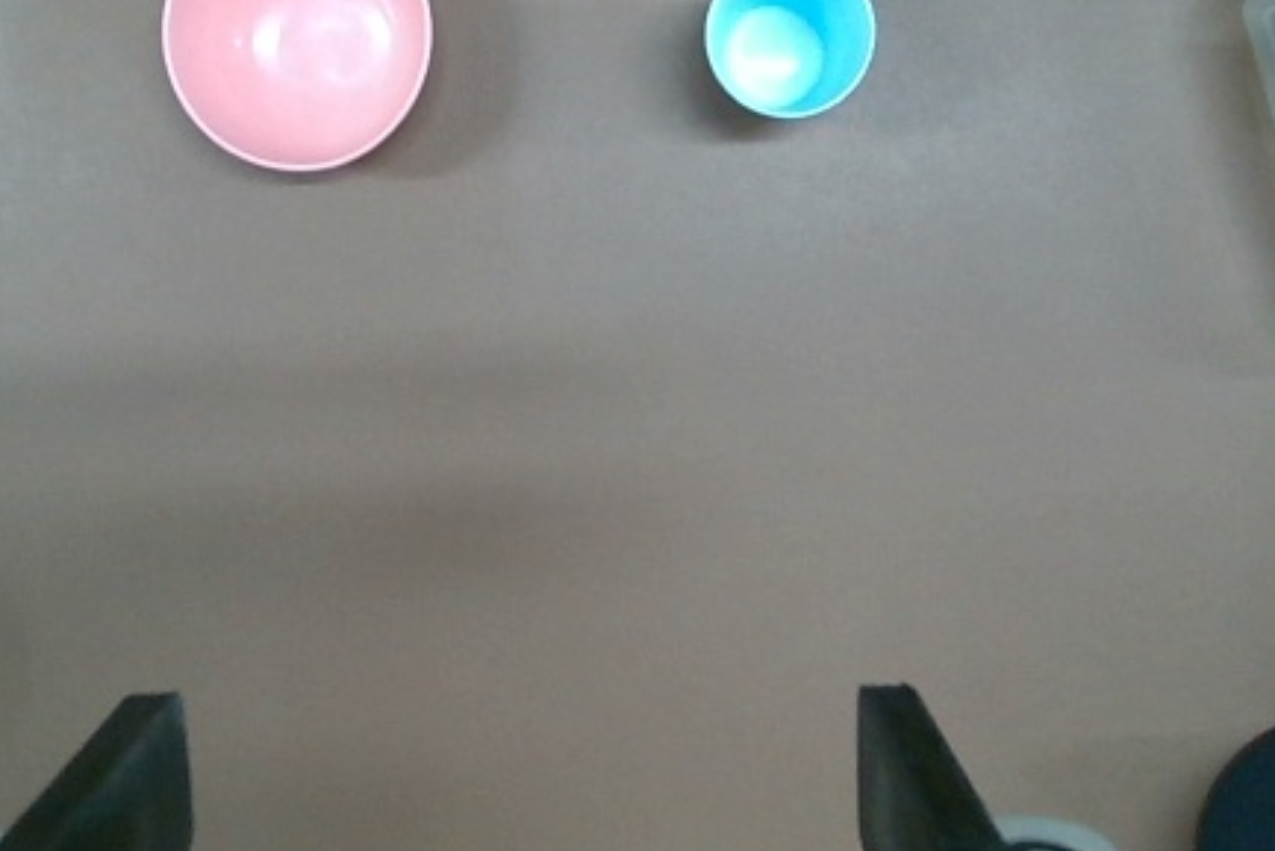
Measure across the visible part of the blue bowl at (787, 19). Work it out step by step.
Real size ≈ 8.0 cm
Opposite edges: (708, 33), (873, 33)
Apparent size = 873 − 708 = 165 px
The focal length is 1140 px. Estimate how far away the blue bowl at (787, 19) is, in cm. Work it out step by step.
Depth = focal length × real size ÷ apparent size = 1140 × 8.0 ÷ 165 = 55.3 cm
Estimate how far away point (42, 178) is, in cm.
62.3
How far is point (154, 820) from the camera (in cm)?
13.9
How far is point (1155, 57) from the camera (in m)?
0.589
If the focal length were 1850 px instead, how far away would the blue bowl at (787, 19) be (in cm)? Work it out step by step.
Depth = focal length × real size ÷ apparent size = 1850 × 8.0 ÷ 165 = 89.7 cm
